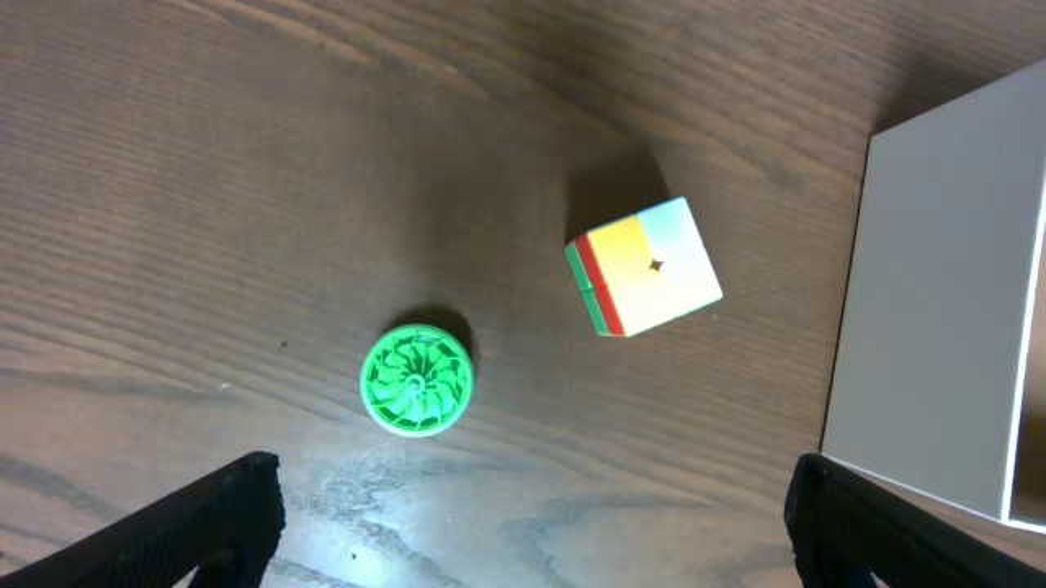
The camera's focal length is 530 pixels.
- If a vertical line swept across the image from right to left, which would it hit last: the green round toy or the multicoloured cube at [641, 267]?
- the green round toy
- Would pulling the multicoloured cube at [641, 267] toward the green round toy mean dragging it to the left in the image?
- yes
